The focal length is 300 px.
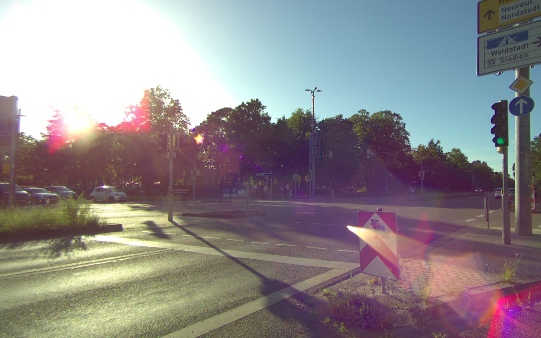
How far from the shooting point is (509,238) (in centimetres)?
779

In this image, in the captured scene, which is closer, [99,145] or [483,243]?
[483,243]

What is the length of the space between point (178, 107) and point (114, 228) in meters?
44.7

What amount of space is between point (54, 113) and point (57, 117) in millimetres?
1476

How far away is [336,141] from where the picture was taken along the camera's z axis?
200 ft

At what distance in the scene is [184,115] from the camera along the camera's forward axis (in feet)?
179

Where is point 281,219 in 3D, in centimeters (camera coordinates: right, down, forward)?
(42, 185, 1134)

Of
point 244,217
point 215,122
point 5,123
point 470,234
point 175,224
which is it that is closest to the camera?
point 470,234

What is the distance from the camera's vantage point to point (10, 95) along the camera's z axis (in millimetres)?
21051

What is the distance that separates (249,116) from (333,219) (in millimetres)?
55889

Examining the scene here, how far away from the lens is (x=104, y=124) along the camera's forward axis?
74242 mm

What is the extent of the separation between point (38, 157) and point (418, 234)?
88.0 meters

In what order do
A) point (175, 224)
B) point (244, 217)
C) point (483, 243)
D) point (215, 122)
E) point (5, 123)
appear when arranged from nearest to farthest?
point (483, 243) → point (175, 224) → point (244, 217) → point (5, 123) → point (215, 122)

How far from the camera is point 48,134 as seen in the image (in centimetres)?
7506

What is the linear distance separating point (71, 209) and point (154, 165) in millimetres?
43781

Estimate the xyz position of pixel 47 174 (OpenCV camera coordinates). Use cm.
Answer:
(-5638, 135, 7638)

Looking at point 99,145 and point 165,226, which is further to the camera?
point 99,145

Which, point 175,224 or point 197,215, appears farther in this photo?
point 197,215

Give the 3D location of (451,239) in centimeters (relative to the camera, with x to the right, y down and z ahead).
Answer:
(476, 177, 775)

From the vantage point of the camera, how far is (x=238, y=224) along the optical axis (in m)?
10.1

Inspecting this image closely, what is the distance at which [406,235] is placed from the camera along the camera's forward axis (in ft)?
27.1

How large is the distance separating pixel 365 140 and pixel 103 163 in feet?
203

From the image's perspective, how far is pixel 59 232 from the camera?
314 inches
